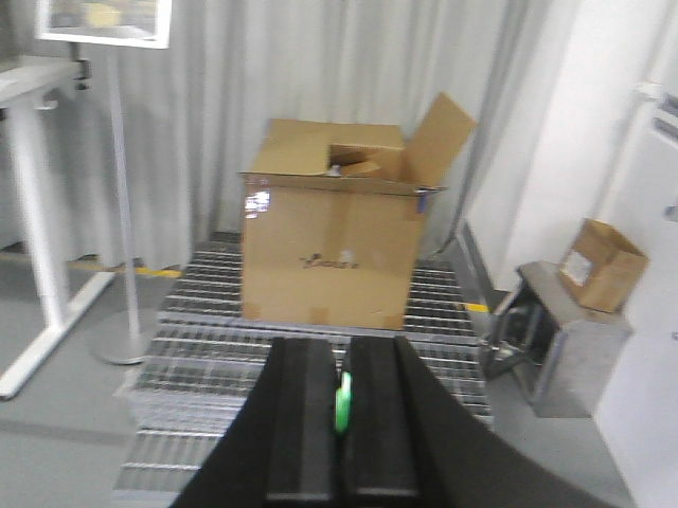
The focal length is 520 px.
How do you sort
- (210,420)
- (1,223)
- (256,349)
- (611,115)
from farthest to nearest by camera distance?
(1,223)
(611,115)
(256,349)
(210,420)

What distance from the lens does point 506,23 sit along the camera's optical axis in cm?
167.6

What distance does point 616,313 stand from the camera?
4.972 ft

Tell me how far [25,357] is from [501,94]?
5.666 ft

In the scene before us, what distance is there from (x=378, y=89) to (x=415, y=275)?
68.6 centimetres

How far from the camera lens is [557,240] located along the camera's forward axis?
6.239 feet

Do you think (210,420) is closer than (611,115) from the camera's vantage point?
Yes

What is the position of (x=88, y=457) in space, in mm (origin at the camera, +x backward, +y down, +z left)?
(-1343, 566, 637)

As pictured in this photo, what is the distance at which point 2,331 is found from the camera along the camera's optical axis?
1726 mm

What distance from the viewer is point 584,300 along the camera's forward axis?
4.910 feet

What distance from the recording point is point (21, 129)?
142.0 cm

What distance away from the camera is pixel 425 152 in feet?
5.102

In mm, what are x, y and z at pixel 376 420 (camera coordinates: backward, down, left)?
(-89, 31, -6)

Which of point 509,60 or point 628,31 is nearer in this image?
point 628,31

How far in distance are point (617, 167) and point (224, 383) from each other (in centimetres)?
136.5

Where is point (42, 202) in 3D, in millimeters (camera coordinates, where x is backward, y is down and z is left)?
(-1533, -98, 859)

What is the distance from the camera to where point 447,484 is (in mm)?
66

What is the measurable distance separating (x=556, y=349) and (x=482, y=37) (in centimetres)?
99.3

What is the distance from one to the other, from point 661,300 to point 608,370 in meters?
0.300

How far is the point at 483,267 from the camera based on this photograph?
220.6cm

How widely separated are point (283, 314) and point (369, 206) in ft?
1.395

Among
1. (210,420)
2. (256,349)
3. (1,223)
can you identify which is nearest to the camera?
(210,420)

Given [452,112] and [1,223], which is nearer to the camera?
[452,112]
